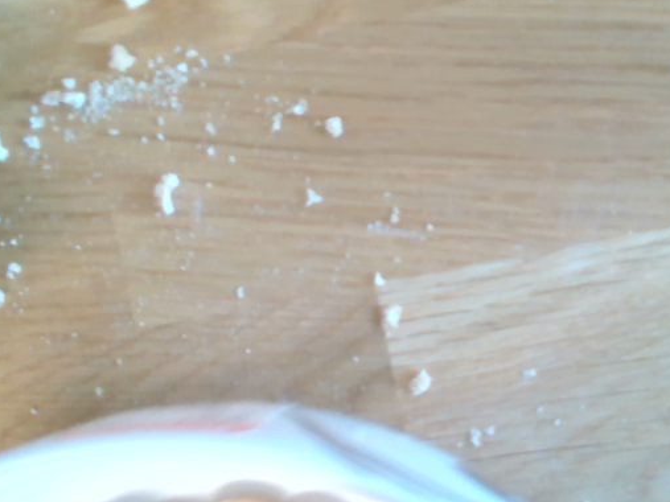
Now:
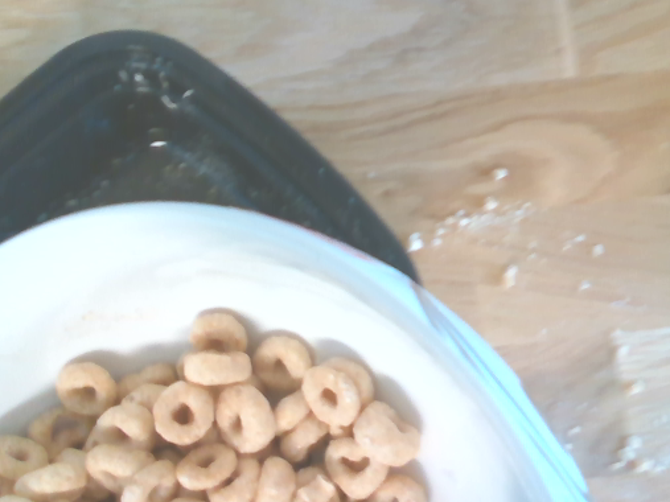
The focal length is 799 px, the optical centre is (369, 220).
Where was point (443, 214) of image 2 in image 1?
[41, 89]
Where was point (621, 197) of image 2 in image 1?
[379, 14]
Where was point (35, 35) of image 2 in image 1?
out of view
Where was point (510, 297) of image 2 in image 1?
[176, 234]
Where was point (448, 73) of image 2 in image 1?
out of view
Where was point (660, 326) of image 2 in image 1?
[463, 263]
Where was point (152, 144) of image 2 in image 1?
out of view
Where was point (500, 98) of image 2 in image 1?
out of view
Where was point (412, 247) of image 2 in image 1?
out of view
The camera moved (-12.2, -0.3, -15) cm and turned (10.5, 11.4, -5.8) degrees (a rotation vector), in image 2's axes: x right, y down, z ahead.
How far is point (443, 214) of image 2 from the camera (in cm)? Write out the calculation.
Match in image 1: (41, 89)
Lens distortion: small
With the camera's turn undone = (41, 89) rotated by (-10.5, -11.4, 5.8) degrees = (-146, 187)
Parallax in x = -146 - 443 = -589 px
Pixels from centre = -146 - 369 = -515 px
Depth = (focal length * move right - pixels from centre * move ahead) / parallax = (799 * (-12.2) - (-515) * (-15)) / (-589) = (-9747.8 - 7725) / (-589) = -17472.8 / (-589) = 29.7 cm
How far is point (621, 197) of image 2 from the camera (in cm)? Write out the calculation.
Match in image 1: (379, 14)
Lens distortion: small
With the camera's turn undone = (379, 14) rotated by (-10.5, -11.4, 5.8) degrees = (234, 157)
Parallax in x = 234 - 621 = -387 px
Pixels from centre = 234 - 369 = -135 px
Depth = (focal length * move right - pixels from centre * move ahead) / parallax = (799 * (-12.2) - (-135) * (-15)) / (-387) = (-9747.8 - 2025) / (-387) = -11772.8 / (-387) = 30.4 cm
